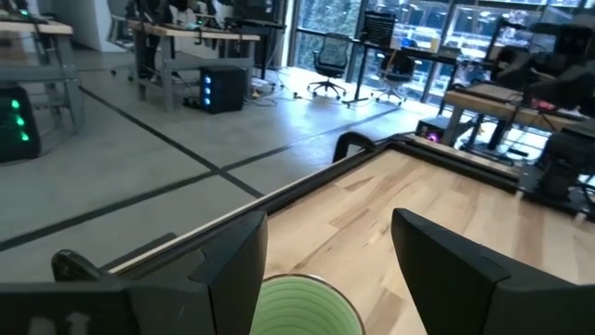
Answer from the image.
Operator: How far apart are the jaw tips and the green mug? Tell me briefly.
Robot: That's about 141 mm.
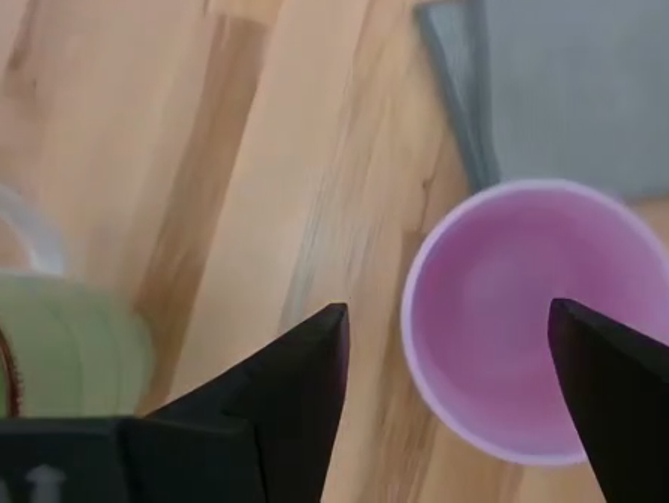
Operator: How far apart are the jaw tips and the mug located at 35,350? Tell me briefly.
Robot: That's about 126 mm.
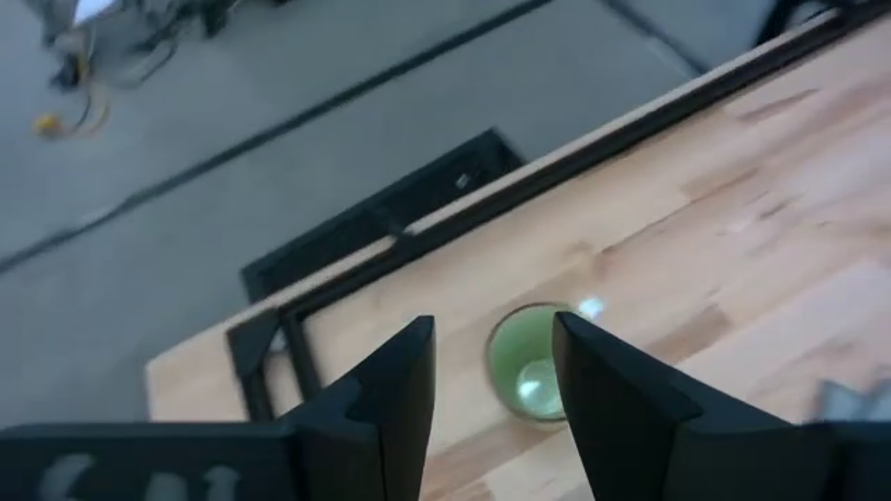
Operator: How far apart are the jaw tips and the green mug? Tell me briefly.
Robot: That's about 238 mm.
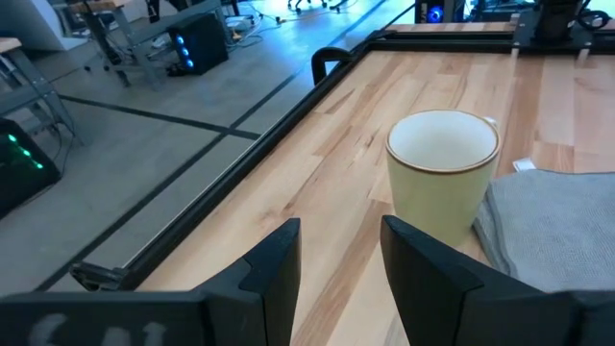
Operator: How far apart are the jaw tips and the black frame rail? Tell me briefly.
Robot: That's about 351 mm.
